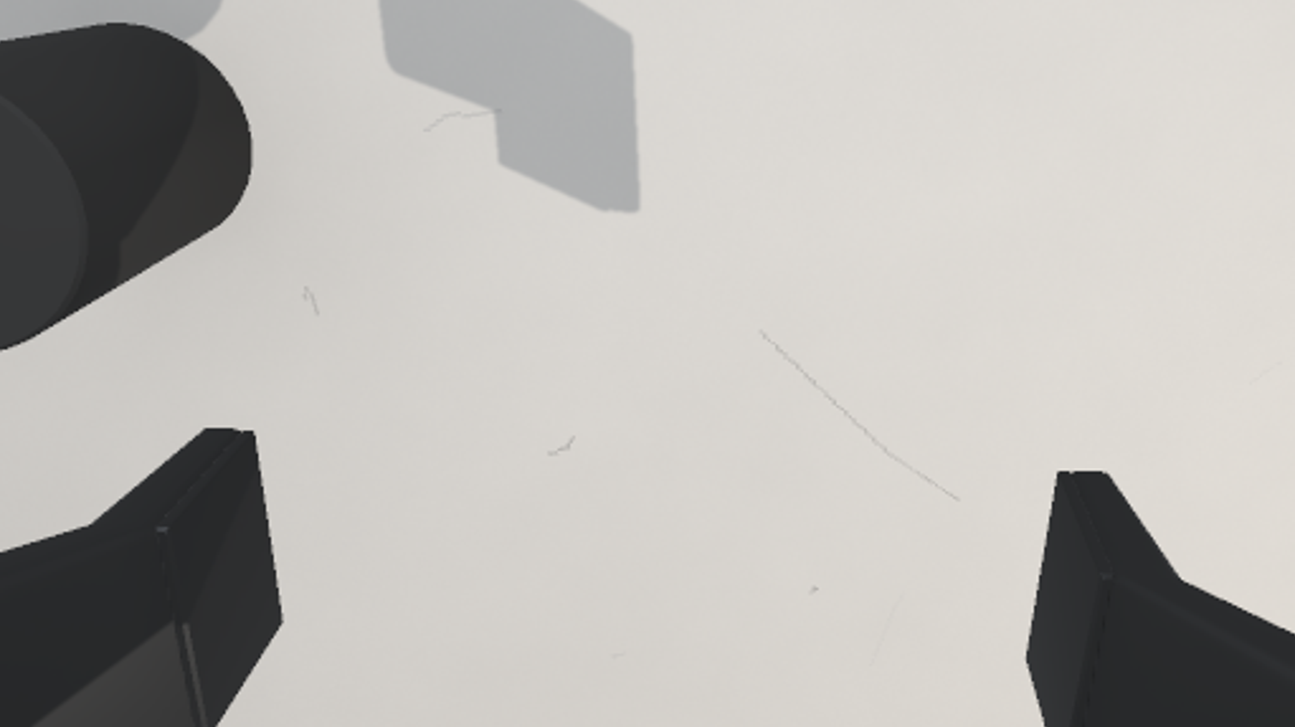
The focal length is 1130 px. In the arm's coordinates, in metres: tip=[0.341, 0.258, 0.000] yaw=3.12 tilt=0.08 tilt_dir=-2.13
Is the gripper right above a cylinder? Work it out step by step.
Cylinder: pixel (34, 178)
Where the gripper would land: (683, 320)
Error right in the image ≈ -0.070 m
Error up in the image ≈ 0.031 m
Image right, in the arm's axes = (cos(yaw), sin(yaw)) = (cos(3.12), sin(3.12)) = (-1.000, 0.022)
Image up, in the arm's axes = (-sin(yaw), cos(yaw)) = (-0.022, -1.000)
Move = error right × image right + error up × image up = -0.070 × (-1.000, 0.022) + 0.031 × (-0.022, -1.000) = (0.069, -0.033) m
Target = tip + move = (0.341, 0.258) + (0.069, -0.033) = (0.410, 0.225) m
Distance to move = √(0.069² + (-0.033)²) = 0.076 m
Lined up (within 0.02 m)? 0.076 ≥ 0.02, so no
